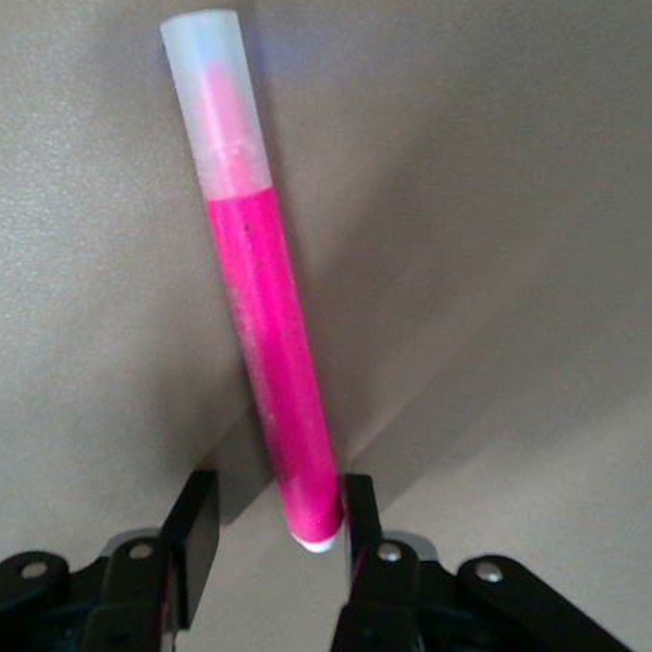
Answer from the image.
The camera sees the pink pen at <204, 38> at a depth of eleven centimetres.
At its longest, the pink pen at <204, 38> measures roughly thirteen centimetres.
